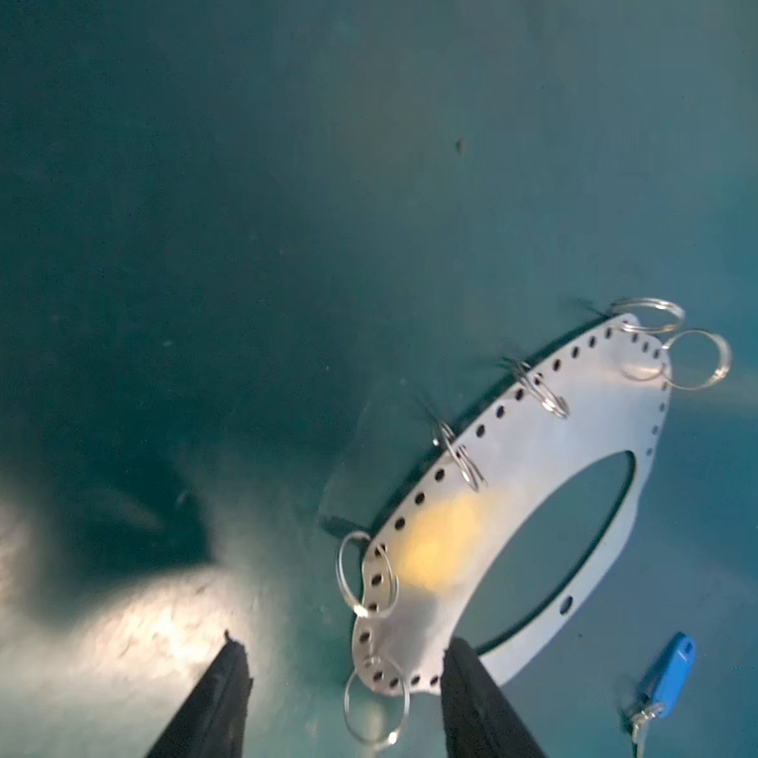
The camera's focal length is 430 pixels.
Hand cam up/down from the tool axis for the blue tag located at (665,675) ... Down.
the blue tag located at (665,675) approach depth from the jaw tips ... 10 cm.
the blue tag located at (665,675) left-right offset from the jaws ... Right 20 cm.
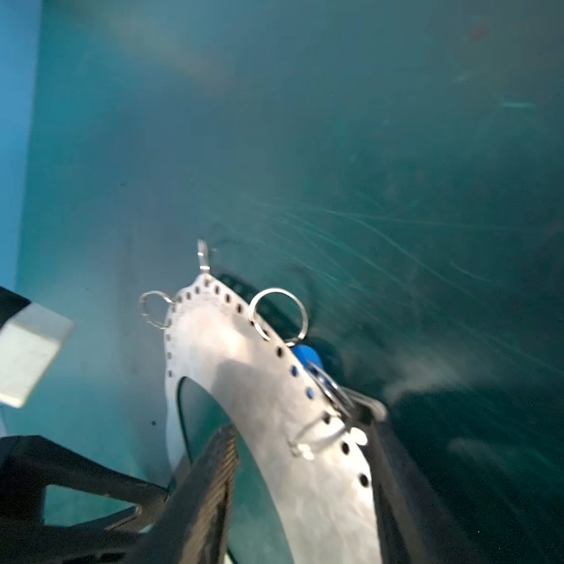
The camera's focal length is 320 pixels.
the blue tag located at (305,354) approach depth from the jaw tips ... 3 cm.
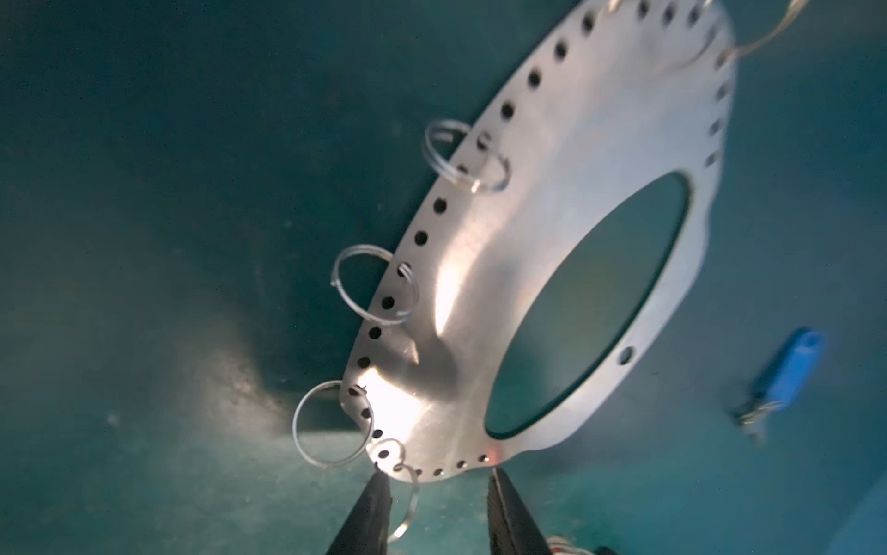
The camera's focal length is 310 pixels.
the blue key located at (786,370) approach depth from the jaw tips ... 9 cm.
